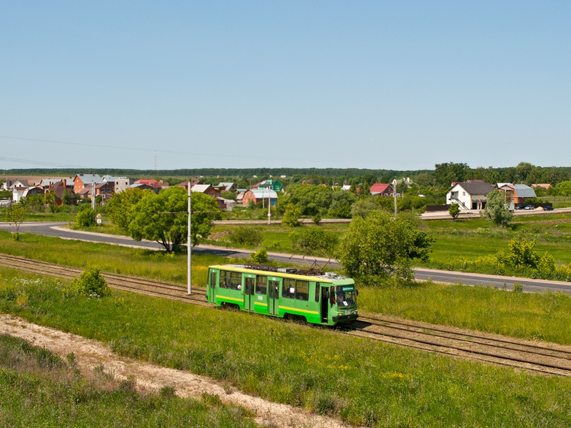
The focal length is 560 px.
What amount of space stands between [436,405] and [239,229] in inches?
2293

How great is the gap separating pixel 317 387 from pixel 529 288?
1155 inches

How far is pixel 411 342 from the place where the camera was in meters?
26.1

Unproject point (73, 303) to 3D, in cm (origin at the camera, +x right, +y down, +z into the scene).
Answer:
(-1220, 516, 3236)

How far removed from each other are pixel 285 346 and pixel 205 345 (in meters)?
3.43

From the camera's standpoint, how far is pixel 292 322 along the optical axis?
2901cm

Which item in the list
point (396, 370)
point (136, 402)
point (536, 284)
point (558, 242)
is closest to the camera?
point (136, 402)

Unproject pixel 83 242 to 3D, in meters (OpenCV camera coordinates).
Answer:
(-26.17, 3.76, 72.73)

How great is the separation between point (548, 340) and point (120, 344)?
1993 cm

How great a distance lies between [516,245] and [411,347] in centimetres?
3124

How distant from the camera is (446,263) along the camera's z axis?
183 feet

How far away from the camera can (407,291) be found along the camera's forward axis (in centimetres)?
3720

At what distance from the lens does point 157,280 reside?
4475 centimetres

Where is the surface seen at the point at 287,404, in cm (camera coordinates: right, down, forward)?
(8, 612, 1805)

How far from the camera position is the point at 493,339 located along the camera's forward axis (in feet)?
88.6

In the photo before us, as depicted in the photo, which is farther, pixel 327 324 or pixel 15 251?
pixel 15 251

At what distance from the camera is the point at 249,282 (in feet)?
103

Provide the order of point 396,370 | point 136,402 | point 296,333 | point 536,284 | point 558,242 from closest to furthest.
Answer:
1. point 136,402
2. point 396,370
3. point 296,333
4. point 536,284
5. point 558,242

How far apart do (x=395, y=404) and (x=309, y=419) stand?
2668mm

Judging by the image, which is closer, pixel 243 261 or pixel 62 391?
pixel 62 391

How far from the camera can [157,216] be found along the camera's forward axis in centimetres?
5793

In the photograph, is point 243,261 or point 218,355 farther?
point 243,261

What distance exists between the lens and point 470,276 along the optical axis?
48339 mm
